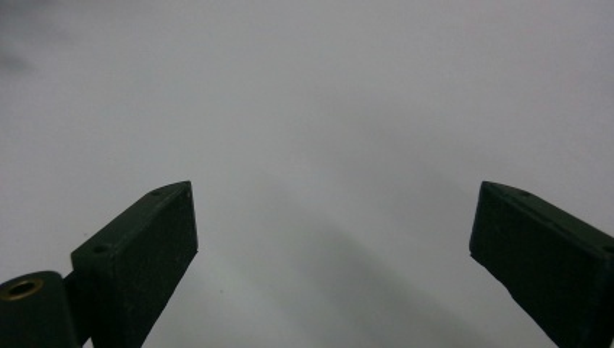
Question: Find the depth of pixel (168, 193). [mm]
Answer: 85 millimetres

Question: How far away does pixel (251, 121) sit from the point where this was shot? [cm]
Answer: 19.1 centimetres

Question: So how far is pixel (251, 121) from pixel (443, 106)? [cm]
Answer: 11.9 centimetres

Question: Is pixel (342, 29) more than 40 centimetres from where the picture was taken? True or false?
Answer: False

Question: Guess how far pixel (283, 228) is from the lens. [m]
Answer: 0.153 metres

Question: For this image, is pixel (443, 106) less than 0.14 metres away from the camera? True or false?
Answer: False

